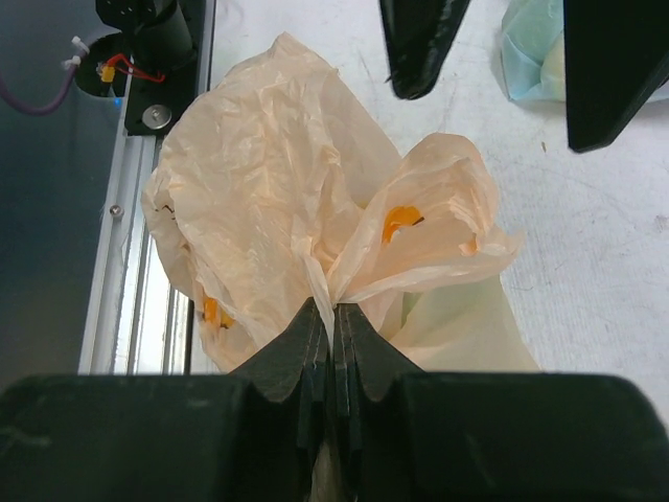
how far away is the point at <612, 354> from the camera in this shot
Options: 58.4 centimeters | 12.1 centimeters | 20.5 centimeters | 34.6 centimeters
34.6 centimeters
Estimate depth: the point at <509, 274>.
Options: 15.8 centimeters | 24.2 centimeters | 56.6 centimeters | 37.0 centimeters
37.0 centimeters
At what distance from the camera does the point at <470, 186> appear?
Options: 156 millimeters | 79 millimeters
156 millimeters
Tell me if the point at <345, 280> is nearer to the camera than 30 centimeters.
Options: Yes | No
Yes
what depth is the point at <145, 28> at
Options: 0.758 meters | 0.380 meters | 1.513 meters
0.380 meters
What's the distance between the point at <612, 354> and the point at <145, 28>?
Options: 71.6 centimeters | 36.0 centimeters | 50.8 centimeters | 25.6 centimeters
50.8 centimeters
